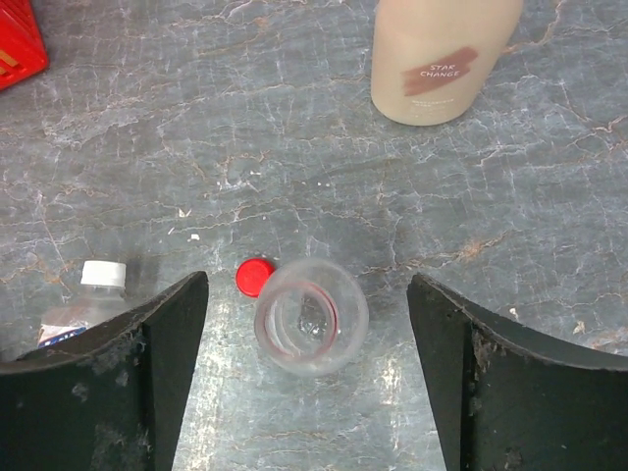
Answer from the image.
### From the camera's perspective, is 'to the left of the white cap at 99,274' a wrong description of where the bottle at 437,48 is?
yes

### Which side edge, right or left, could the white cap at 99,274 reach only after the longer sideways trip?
right

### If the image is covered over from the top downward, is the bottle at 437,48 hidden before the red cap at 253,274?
yes

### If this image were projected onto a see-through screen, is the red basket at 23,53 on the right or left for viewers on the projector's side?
left

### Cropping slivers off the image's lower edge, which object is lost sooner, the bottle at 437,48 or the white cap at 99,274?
the white cap

